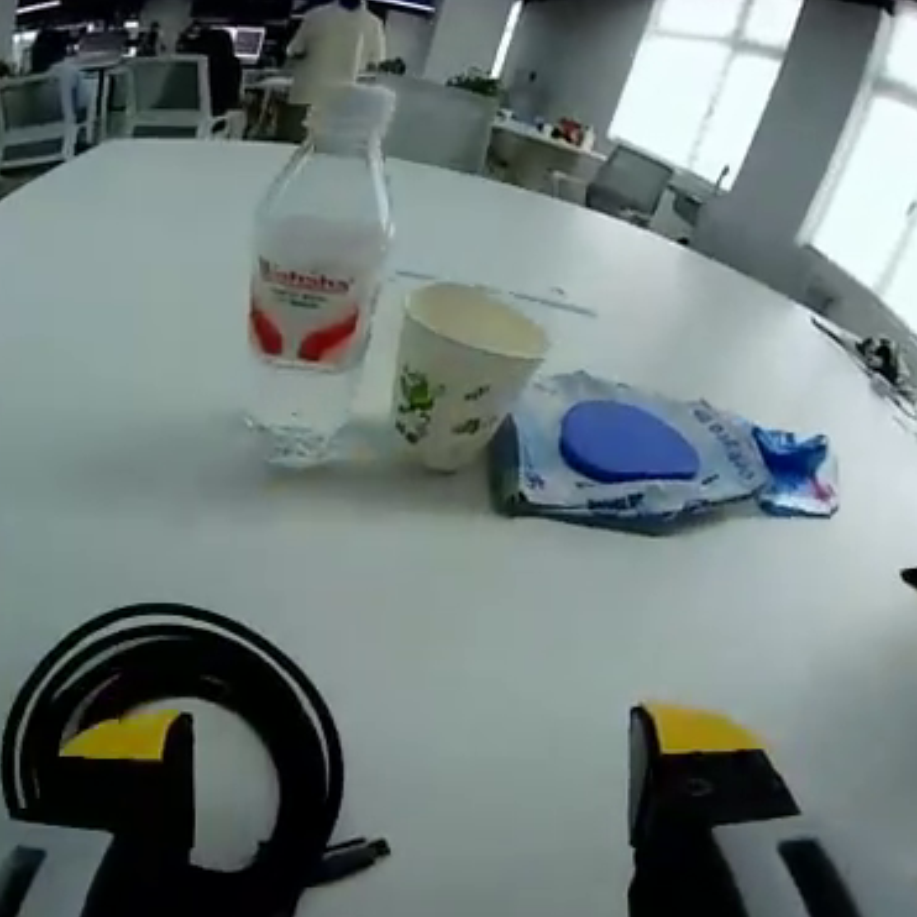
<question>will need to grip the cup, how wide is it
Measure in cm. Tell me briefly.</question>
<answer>Around 6 centimeters, I'd say.</answer>
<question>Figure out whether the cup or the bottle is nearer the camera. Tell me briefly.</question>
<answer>The bottle.</answer>
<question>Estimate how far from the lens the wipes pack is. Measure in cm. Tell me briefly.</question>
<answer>About 31 centimeters from the camera.</answer>
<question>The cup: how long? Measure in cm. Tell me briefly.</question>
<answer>Roughly 9 centimeters.</answer>
